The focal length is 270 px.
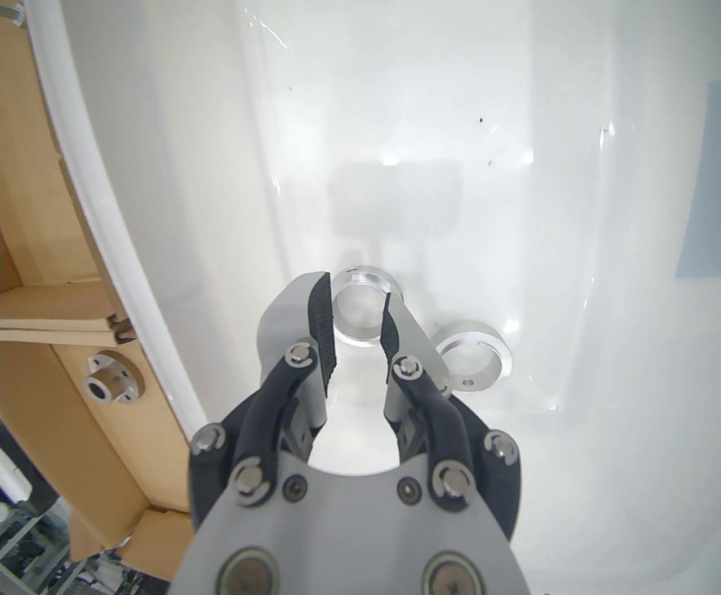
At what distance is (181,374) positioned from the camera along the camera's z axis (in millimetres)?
92

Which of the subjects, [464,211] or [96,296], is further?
[96,296]

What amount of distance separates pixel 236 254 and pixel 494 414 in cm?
20.9

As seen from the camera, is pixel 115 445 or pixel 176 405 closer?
pixel 176 405

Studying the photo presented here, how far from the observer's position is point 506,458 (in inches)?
2.69

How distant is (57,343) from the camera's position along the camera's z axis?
14.1 cm

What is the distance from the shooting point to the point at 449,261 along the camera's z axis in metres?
0.15

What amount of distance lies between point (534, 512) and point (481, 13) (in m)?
0.35

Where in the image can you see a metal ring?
(364, 278)

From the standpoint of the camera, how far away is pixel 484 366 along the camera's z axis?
17.1cm

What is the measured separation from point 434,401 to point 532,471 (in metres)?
0.20

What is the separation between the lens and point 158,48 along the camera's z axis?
0.13 meters

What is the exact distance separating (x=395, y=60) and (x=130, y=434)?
399mm

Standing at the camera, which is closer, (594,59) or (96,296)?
(594,59)

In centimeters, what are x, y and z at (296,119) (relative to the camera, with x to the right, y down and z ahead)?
(-2.9, -9.5, 13.8)

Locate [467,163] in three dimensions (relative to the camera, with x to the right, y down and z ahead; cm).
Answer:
(5.8, -7.0, 13.4)

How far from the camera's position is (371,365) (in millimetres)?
189

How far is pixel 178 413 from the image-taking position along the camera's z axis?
0.302ft
